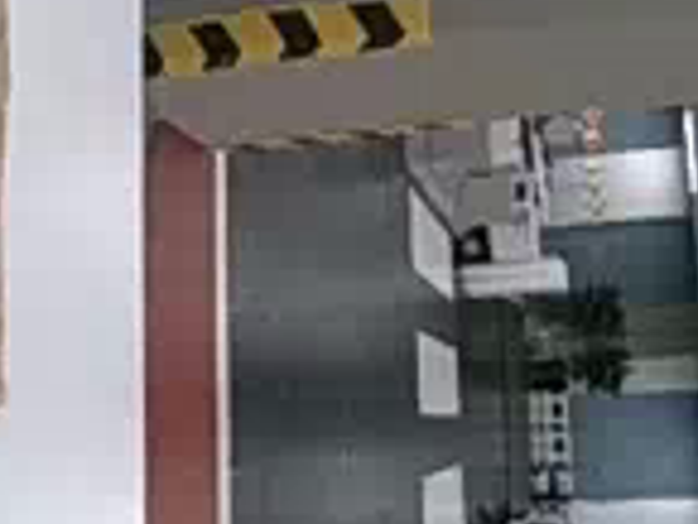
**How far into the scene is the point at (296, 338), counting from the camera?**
4145 mm

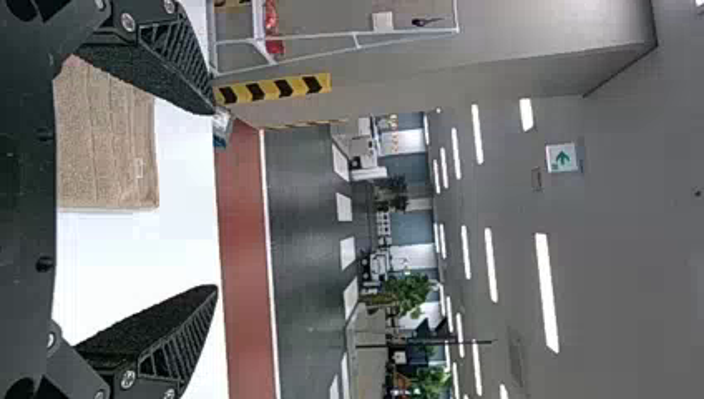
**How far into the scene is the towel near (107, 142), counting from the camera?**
459 mm

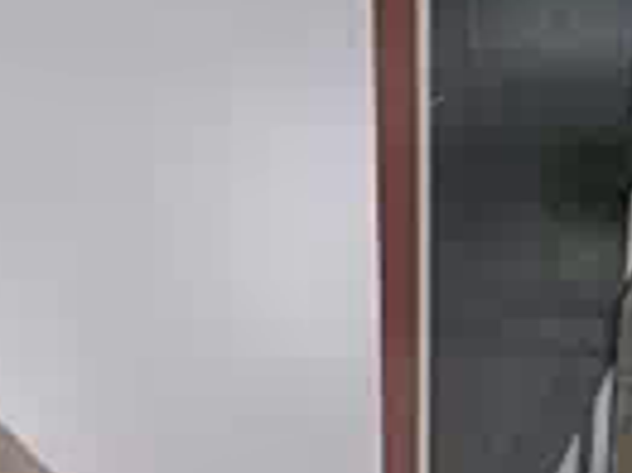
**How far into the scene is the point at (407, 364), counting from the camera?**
3196 mm

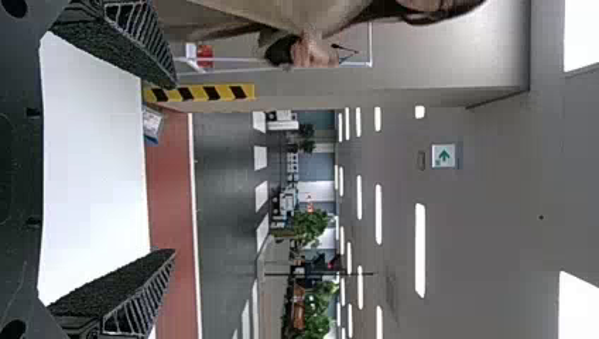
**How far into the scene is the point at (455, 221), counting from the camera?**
3186 mm

